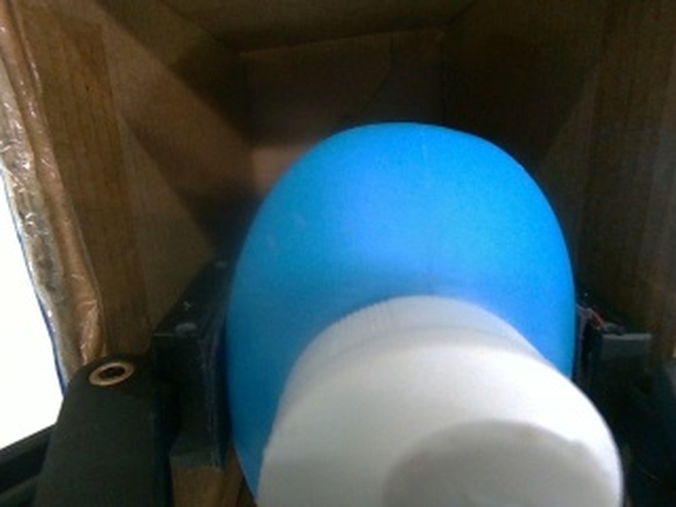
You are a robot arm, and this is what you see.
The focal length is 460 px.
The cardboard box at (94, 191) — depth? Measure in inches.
Roughly 3.0 in.

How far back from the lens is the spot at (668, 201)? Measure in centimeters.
7.2 cm.

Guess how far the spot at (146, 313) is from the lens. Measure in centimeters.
Roughly 7.7 cm from the viewpoint.

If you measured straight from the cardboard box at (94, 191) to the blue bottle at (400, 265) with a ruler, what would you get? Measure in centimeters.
Around 5.2 cm.

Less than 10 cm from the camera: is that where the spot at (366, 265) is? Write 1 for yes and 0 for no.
1

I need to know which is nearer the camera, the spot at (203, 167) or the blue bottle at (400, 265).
The closer one is the blue bottle at (400, 265).

